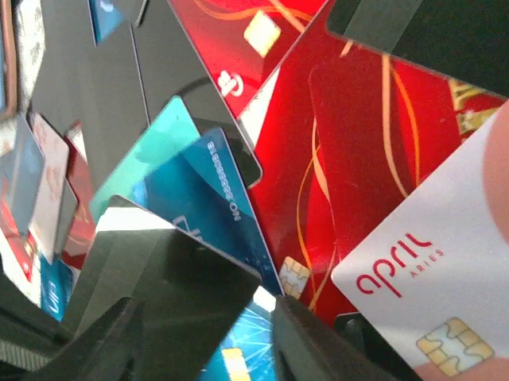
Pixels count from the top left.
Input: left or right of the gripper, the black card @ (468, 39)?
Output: right
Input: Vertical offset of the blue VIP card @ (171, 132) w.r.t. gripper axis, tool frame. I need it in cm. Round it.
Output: up: 4
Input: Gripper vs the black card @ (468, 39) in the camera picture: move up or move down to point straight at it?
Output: up
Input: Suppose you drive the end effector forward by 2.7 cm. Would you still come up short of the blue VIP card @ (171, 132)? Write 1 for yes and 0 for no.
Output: 1
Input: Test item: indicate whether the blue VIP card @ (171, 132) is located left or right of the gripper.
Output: left
